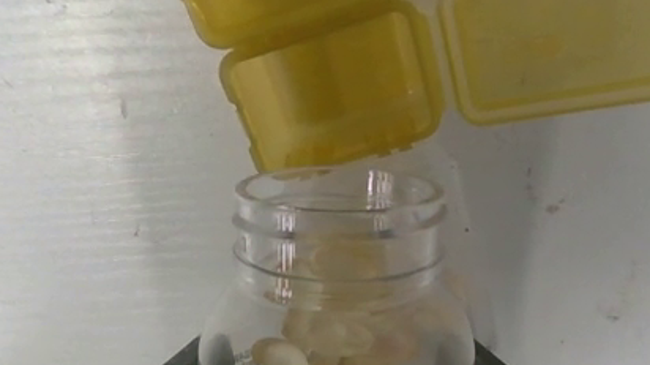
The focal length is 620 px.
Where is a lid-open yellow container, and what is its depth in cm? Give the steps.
Location: (328, 86)
Edges: (243, 124), (434, 62)
Span in the image = √((434 − 243)² + (124 − 62)²) = 201 px
Actual span ≈ 4.0 cm
Distance = focal length × actual span / span in the image = 620 × 4.0 / 201 = 12.3 cm
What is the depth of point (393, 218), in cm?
9.6
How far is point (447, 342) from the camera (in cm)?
10.3
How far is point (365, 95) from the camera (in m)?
0.121
